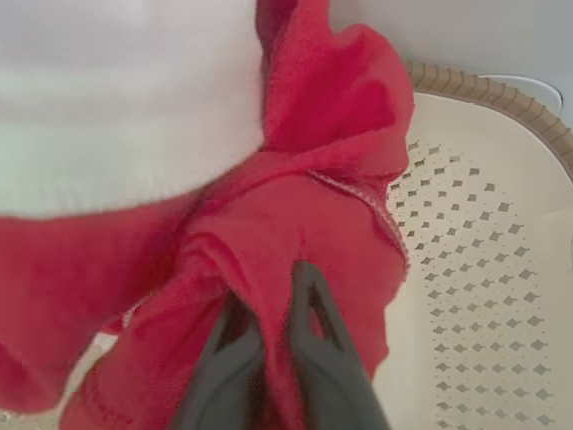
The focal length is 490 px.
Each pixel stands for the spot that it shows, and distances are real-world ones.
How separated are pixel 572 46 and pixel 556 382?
16.7 centimetres

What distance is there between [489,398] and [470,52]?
0.174 metres

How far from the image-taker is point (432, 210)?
0.859 ft

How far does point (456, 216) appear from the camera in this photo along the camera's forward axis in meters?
0.252

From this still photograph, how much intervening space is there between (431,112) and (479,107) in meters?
0.024

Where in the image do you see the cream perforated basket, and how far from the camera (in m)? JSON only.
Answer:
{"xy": [508, 249], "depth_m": 0.232}

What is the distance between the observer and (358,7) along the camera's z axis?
21.8cm

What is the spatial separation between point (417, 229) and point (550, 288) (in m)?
0.076

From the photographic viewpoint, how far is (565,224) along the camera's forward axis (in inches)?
8.20

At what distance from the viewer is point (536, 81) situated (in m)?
0.285

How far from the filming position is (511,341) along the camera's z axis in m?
0.224

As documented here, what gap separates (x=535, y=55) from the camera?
25.8cm

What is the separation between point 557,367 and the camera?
20.4 centimetres

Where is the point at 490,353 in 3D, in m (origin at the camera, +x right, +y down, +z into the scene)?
(0.098, 0.067, 0.232)

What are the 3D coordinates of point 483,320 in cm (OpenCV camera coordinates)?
(9.8, 5.2, 23.9)
